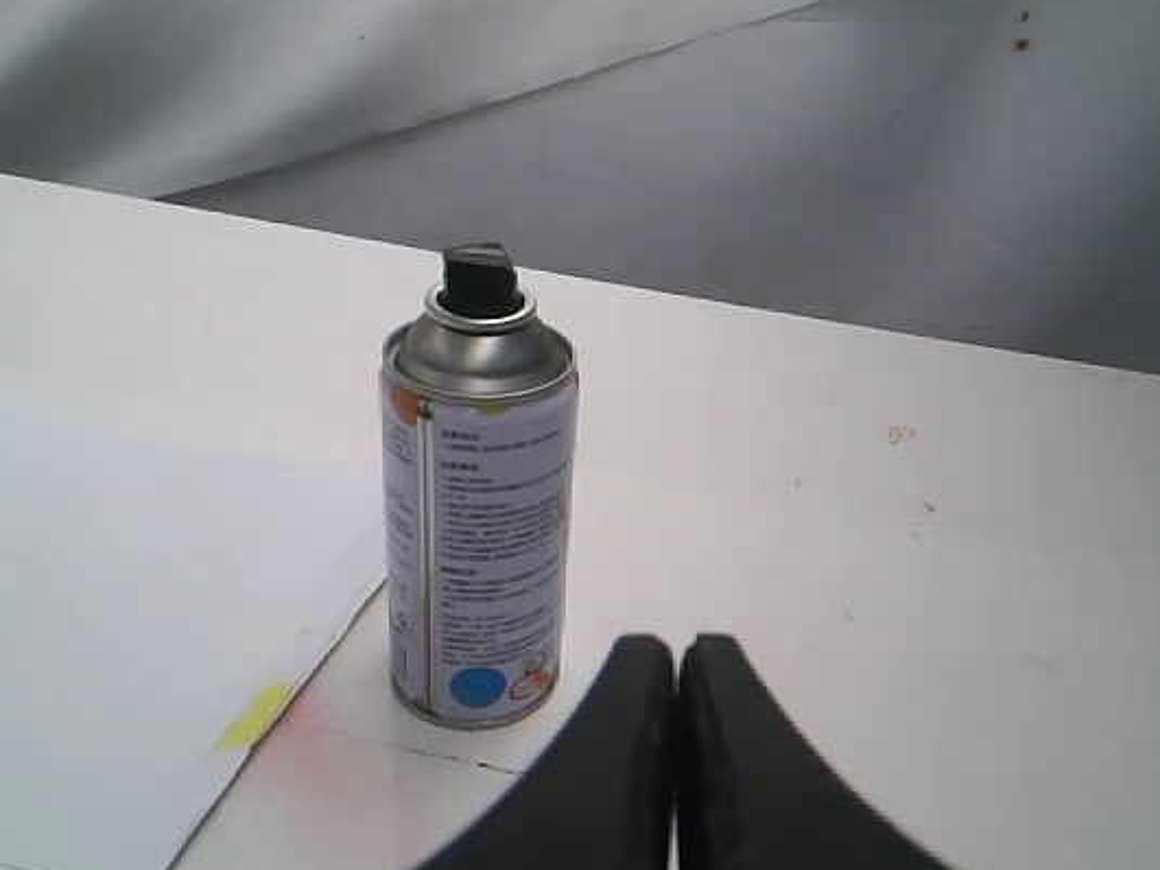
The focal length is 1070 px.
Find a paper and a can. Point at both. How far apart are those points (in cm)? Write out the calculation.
Paper: pixel (160, 589), depth ≈ 43.4 cm
Can: pixel (479, 379), depth ≈ 32.9 cm
Gap across the image ≈ 16.3 cm
Depth gap = 43.4 − 32.9 = 10.5 cm
Distance = √(gap across the image² + depth gap²) = √(16.3² + 10.5²) = 19.4 cm
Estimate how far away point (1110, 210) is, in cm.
98.9
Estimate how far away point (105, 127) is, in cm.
103.9
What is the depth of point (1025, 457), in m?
0.604
